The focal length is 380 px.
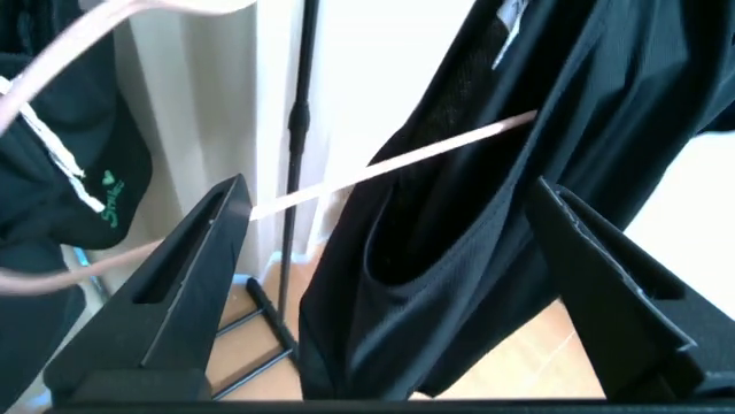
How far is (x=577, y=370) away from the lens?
1.342 meters

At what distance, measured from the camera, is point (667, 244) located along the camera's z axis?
45.68 inches

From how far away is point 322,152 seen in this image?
1.060 m

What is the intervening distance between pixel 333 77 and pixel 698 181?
1052mm

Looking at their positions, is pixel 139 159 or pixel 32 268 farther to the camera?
pixel 139 159

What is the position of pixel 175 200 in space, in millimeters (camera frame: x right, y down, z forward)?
(-447, -17, 879)

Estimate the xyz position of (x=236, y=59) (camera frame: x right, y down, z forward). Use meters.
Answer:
(-0.248, -0.289, 0.720)

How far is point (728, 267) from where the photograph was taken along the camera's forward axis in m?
1.062

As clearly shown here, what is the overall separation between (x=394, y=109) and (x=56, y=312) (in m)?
0.928

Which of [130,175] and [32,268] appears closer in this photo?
[32,268]

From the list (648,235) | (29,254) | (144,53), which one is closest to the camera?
(29,254)

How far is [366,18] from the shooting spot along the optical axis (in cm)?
83.3

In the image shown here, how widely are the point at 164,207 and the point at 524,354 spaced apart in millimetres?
1268

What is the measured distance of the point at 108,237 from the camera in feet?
2.099

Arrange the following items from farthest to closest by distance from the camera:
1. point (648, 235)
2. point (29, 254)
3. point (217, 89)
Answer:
point (648, 235) → point (217, 89) → point (29, 254)

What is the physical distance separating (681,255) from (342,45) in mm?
1194

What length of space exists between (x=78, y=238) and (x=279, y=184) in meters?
0.621

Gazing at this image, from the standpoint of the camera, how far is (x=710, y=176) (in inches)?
39.93

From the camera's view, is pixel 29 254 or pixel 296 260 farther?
pixel 296 260

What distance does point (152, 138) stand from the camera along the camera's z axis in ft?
2.446

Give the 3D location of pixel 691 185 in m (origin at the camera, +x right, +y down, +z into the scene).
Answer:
(0.940, -0.064, 1.055)

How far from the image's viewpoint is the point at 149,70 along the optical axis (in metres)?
0.646

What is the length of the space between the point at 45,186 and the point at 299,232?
955 mm
